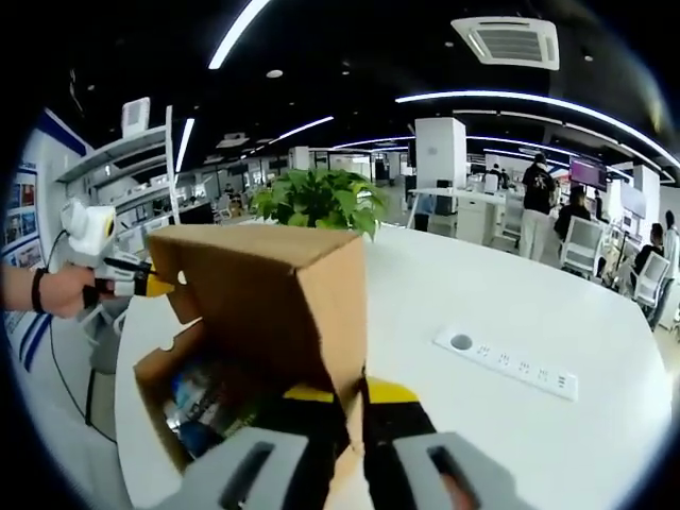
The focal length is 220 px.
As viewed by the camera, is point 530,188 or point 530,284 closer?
point 530,284

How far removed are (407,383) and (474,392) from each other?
0.10 meters

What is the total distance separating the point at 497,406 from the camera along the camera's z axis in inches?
8.59

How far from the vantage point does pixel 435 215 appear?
166.44 inches

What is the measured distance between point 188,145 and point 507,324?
6.54m

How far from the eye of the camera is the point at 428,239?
86.8 cm

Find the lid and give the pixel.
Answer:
[255, 298]

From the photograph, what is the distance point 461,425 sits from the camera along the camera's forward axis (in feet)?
0.68

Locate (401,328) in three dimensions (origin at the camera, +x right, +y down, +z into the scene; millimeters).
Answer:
(95, 102, 399)

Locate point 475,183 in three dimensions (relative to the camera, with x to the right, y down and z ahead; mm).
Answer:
(2934, -2108, 4322)

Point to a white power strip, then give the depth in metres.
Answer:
(510, 363), 0.279 metres

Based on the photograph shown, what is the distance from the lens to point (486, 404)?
0.747ft

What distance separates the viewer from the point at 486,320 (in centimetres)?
39.0

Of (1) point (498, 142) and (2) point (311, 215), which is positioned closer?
(2) point (311, 215)

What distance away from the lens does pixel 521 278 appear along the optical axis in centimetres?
52.4

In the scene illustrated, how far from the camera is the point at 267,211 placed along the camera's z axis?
1.834 ft

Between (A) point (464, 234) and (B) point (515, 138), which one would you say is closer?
(A) point (464, 234)

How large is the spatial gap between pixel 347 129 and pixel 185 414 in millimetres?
6671

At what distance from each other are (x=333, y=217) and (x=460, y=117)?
5779 millimetres
